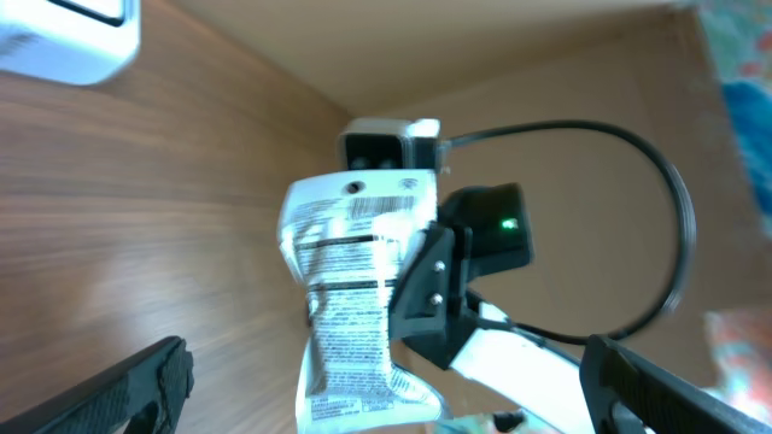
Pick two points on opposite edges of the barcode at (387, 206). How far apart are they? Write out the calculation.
Physical span ≈ 3.1 cm
Edge pixels: (348, 209), (412, 205)
Span in the image = √((412 - 348)² + (209 - 205)²) = 64 px
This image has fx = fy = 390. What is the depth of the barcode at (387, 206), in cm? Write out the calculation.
Distance = focal length × physical span / span in the image = 390 × 3.1 / 64 = 18.9 cm
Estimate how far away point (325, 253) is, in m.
0.19
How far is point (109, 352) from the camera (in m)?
0.29
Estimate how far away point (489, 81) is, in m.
0.92
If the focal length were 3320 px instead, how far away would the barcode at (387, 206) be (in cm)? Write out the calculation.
Distance = focal length × physical span / span in the image = 3320 × 3.1 / 64 = 160.8 cm
